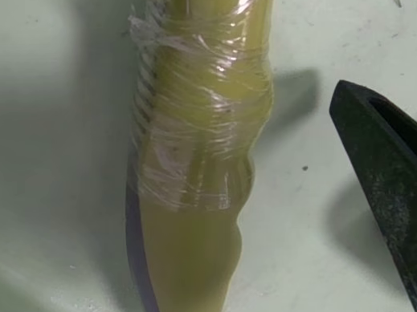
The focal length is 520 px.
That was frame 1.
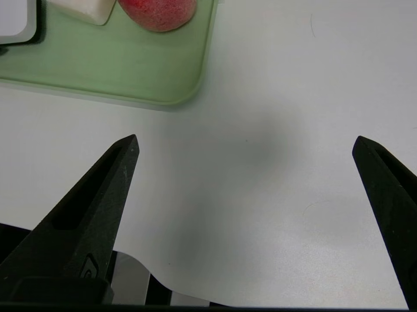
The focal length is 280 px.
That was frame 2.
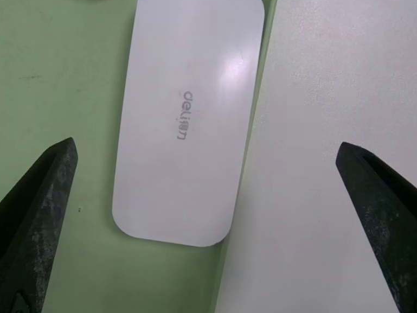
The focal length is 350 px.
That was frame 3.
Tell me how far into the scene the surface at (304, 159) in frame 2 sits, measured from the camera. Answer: 0.245 m
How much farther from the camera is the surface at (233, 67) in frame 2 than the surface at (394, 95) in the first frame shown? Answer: 0.115 m
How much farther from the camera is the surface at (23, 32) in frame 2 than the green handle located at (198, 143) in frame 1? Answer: 0.166 m
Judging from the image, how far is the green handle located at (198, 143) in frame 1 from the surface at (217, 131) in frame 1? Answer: 0.005 m
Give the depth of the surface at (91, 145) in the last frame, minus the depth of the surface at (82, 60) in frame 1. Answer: 0.073 m
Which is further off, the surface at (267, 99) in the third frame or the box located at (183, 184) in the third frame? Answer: The surface at (267, 99) in the third frame
